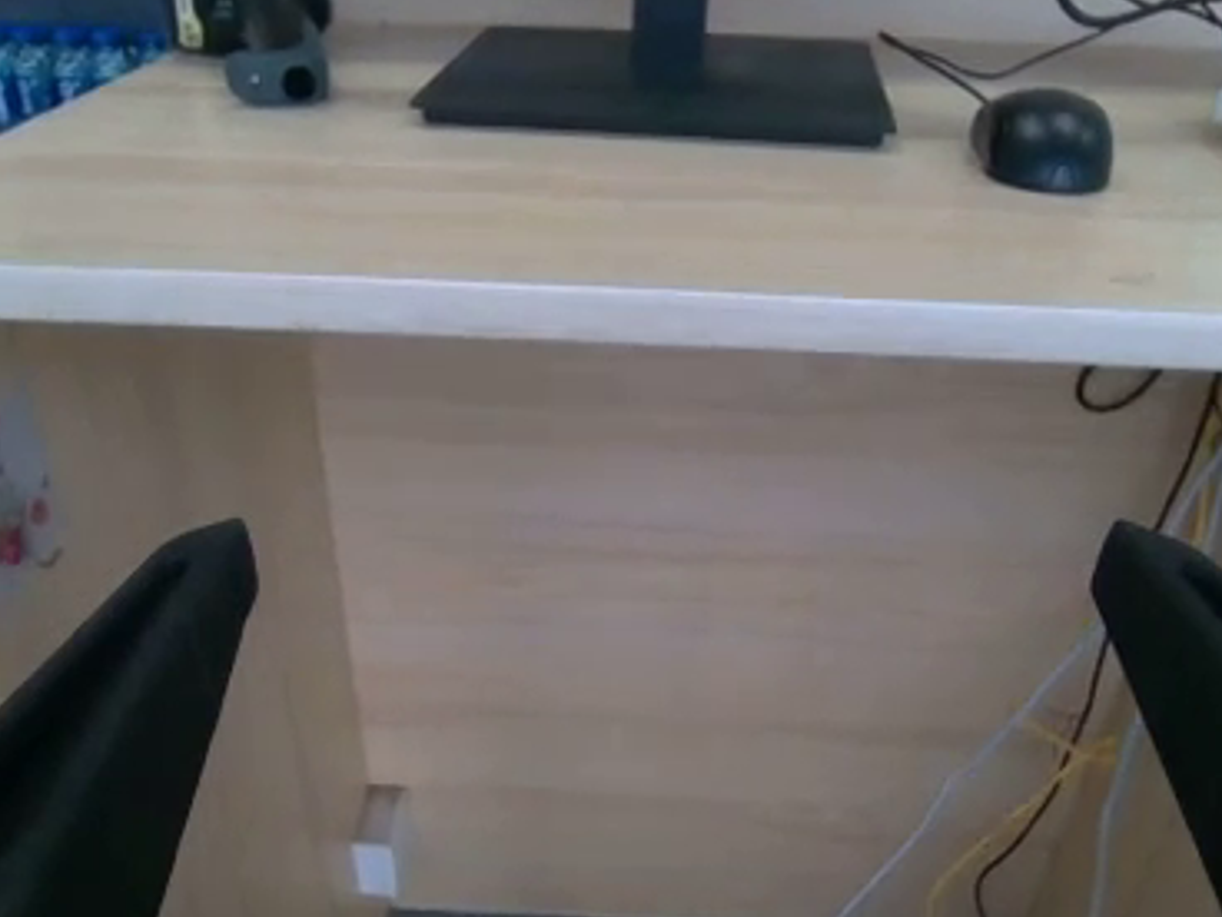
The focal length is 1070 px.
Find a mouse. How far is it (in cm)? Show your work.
Position in the image: (1044, 131)
Edges: (974, 142), (1110, 142)
Apparent size = 1110 - 974 = 136 px
Physical size ≈ 5.5 cm
Depth = focal length * physical size / apparent size = 1070 * 5.5 / 136 = 43.3 cm
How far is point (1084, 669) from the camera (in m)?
0.99
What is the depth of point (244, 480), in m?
0.73
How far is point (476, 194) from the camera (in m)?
0.43
